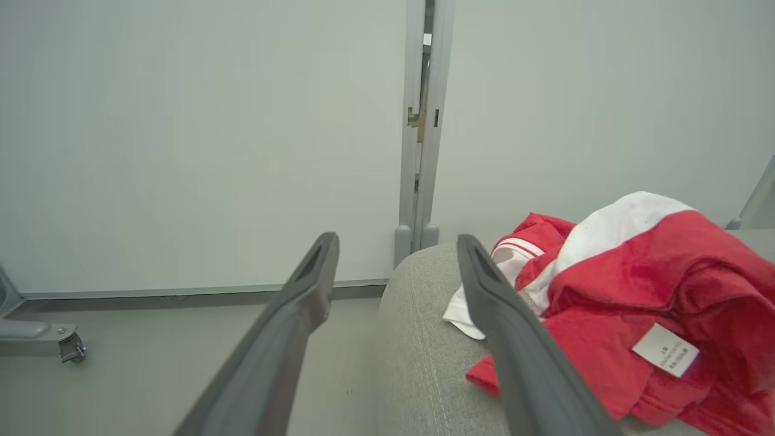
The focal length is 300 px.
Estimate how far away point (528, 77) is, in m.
0.593
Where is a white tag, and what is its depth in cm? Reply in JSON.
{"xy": [666, 350], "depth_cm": 18.7}
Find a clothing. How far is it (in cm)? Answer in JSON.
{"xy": [635, 290], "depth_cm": 19.4}
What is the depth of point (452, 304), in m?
0.302
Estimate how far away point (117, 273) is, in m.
0.683
